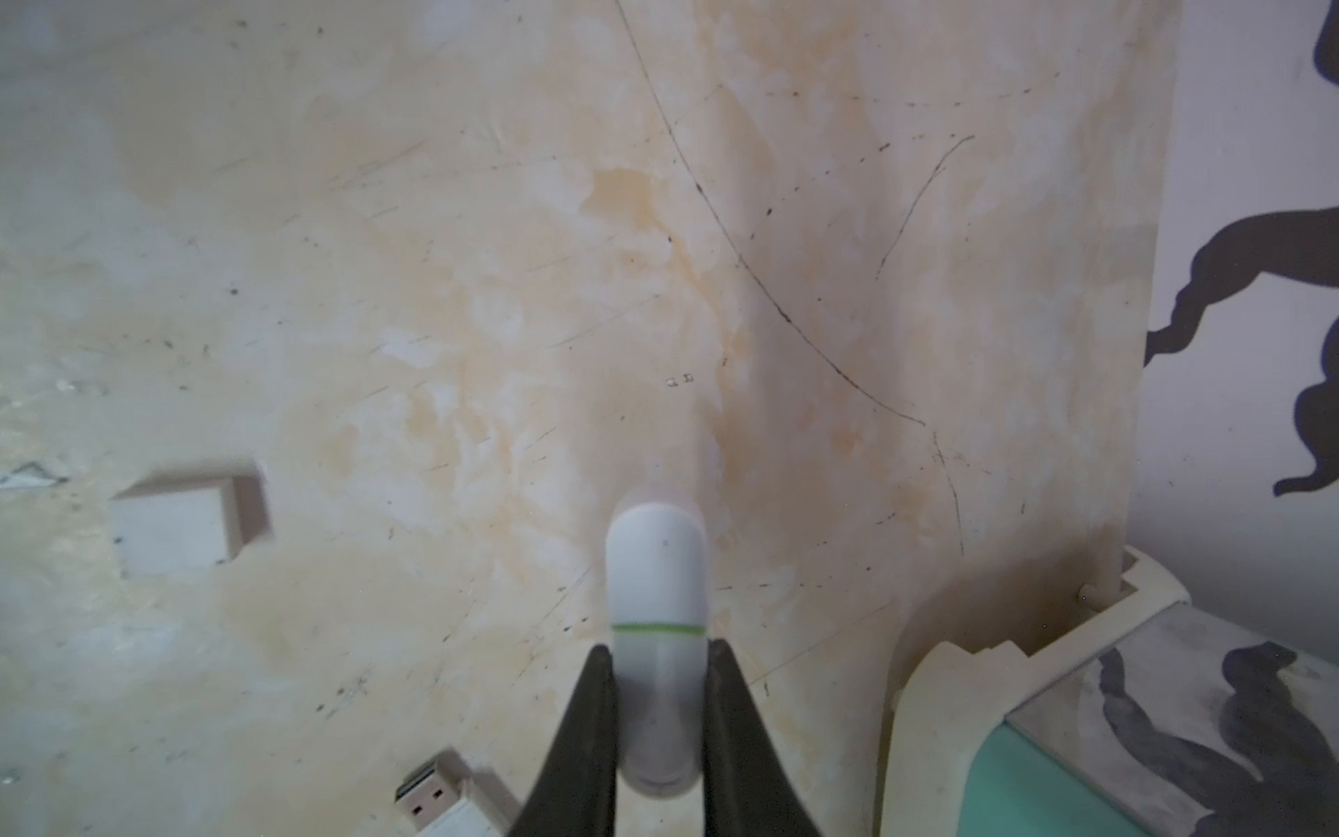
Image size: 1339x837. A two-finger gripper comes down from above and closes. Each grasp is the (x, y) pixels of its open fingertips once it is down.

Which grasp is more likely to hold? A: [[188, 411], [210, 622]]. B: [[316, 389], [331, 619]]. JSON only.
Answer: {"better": "A", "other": "misses"}

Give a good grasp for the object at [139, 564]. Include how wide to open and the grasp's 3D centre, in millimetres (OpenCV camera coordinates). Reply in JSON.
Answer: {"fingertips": [[160, 391], [205, 640]], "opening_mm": 53, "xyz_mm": [-100, 24, 100]}

